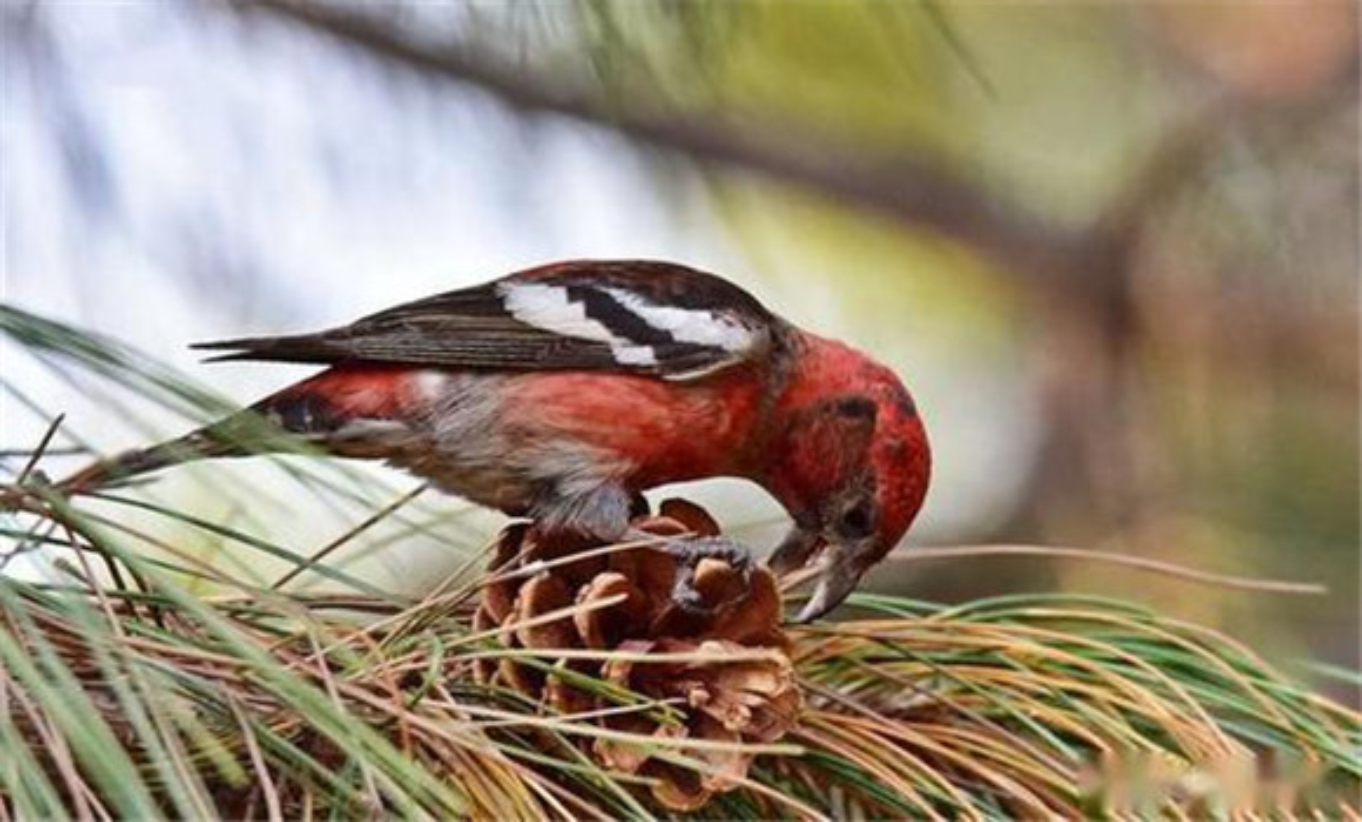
### Estimate depth: the bird near column 602, row 414.
[1] 645 millimetres
[2] 964 millimetres
1

### Tell me if the pine cone is wider than 30 millimetres.
[1] No
[2] Yes
2

### Give your best guess for how wide the bird near column 602, row 414 is.
[1] 13 millimetres
[2] 25 millimetres
[3] 46 millimetres
3

### So how far away from us is the pine cone in this picture?
[1] 513 millimetres
[2] 316 millimetres
[3] 194 millimetres
1

